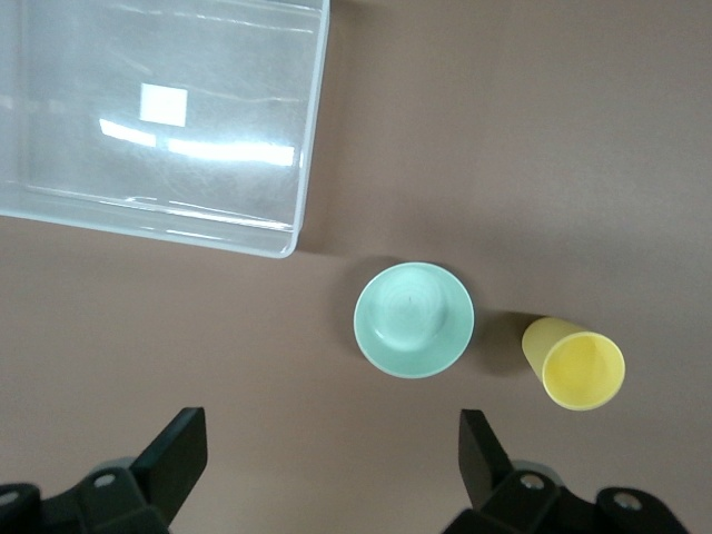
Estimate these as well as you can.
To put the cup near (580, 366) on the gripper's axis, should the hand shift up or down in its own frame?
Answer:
down
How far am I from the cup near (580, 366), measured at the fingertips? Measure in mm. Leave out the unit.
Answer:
361
